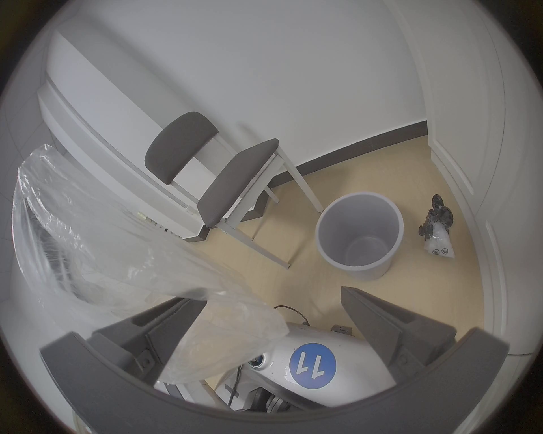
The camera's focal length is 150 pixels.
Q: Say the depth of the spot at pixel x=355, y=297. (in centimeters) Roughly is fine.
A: 7 centimeters
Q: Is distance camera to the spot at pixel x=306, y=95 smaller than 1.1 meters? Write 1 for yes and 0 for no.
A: 1
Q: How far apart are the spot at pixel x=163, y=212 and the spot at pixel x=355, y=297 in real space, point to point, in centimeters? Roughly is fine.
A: 155 centimeters
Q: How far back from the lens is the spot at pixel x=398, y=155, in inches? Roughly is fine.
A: 23 inches
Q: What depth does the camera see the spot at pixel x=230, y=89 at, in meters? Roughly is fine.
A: 0.61 meters
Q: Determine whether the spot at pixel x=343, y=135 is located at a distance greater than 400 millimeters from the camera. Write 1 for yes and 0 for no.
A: 1
